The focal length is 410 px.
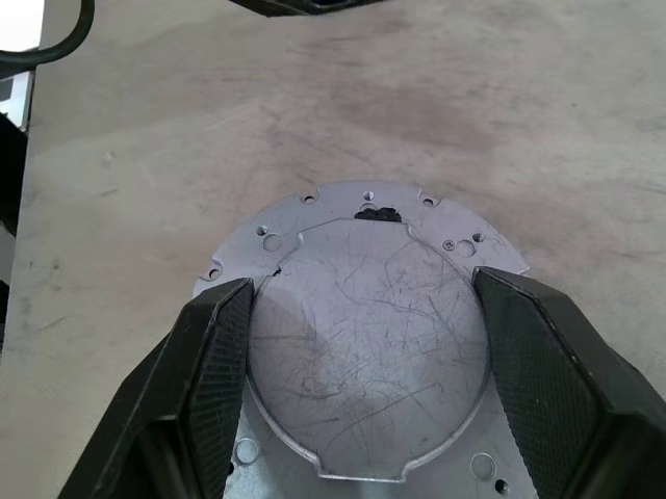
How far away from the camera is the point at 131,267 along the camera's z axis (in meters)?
0.162

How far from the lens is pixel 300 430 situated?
0.089 meters

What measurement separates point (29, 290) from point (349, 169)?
13.9cm

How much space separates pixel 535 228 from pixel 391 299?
0.083 metres

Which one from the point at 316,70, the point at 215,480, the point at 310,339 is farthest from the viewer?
the point at 316,70

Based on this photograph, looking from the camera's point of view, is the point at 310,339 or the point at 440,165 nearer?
the point at 310,339

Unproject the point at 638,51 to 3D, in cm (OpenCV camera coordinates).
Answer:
(14.5, -9.3, 18.9)

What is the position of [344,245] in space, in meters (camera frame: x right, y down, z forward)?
(0.005, -0.001, 0.108)

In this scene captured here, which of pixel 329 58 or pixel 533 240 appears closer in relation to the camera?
pixel 533 240

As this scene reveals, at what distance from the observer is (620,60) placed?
0.614ft

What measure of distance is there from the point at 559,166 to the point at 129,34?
234 mm

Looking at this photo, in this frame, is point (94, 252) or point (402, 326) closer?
point (402, 326)

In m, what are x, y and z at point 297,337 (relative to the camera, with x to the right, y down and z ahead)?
(-0.007, 0.021, 0.098)

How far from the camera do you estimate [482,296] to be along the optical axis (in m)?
0.101

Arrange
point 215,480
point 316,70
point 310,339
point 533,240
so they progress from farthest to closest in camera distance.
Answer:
point 316,70 > point 533,240 > point 310,339 > point 215,480

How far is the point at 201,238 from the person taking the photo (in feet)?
0.541

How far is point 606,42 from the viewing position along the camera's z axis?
19.4cm

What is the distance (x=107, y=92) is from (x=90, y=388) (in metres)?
0.151

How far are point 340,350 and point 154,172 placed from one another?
0.437ft

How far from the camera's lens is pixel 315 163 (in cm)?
17.7

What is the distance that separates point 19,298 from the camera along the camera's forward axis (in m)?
0.162

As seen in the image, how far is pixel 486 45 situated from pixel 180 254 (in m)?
0.176

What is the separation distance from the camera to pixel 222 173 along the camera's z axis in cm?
18.0
